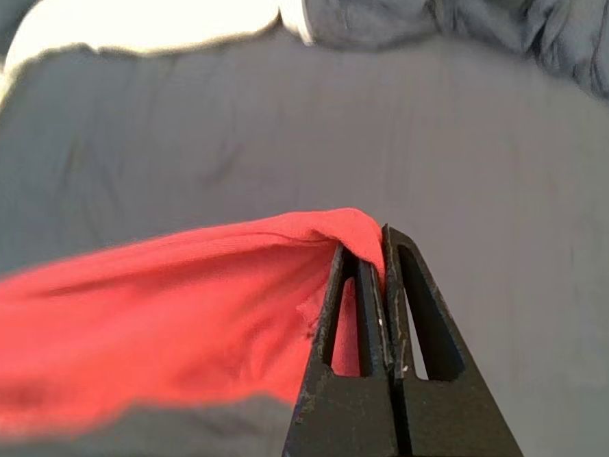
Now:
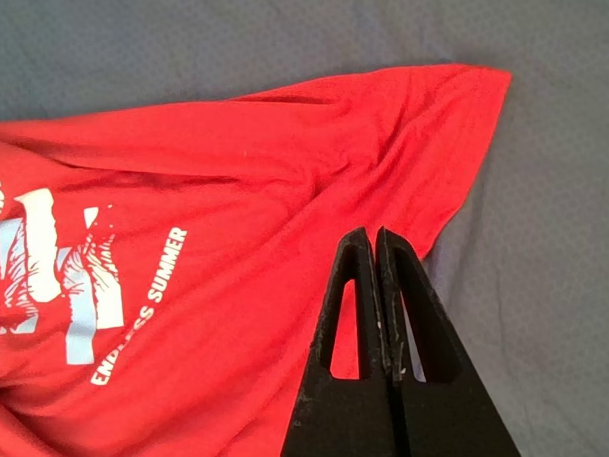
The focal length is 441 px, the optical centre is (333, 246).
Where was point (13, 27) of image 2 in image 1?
[108, 216]
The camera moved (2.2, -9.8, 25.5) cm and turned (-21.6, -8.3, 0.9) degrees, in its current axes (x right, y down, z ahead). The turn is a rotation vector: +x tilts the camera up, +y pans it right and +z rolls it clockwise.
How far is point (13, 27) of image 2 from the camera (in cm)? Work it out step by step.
In image 1: (108, 216)
Lens distortion: small
Corrected for the turn = (108, 216) rotated by (21.6, 8.3, -0.9) degrees = (165, 47)
Shift in x = 165 - 13 = 152 px
Pixels from centre = 165 - 333 = -168 px
Depth = (focal length × move right - pixels from centre × move ahead) / shift = (441 × 2.2 - (-168) × 25.5) / 152 = (970.2 - (-4284)) / 152 = 5254.2 / 152 = 34.6 cm
